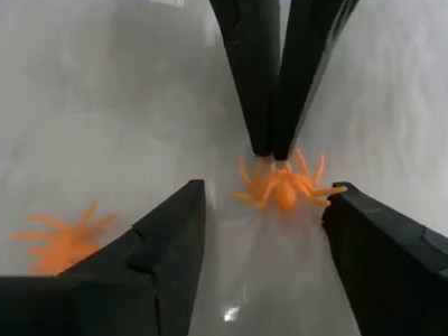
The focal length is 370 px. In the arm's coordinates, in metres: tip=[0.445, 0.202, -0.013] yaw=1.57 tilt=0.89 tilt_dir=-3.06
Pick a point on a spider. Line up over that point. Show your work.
Spider: at (282, 183)
Where the gripper would land: (274, 203)
Error right in the image: about 0.002 m
Error up in the image: about 0.002 m
Image right, in the arm's axes = (cos(yaw), sin(yaw)) = (cos(1.57), sin(1.57)) = (0.001, 1.000)
Image up, in the arm's axes = (-sin(yaw), cos(yaw)) = (-1.000, 0.001)
Move = error right * image right + error up * image up = 0.002 * (0.001, 1.000) + 0.002 * (-1.000, 0.001) = (-0.002, 0.002) m
Goal = tip + move = (0.445, 0.202) + (-0.002, 0.002) = (0.443, 0.204) m
Length of the move = sqrt((-0.002)^2 + 0.002^2) = 0.003 m
Lined up to begin with (within 0.02 m)? 0.003 < 0.02, so yes
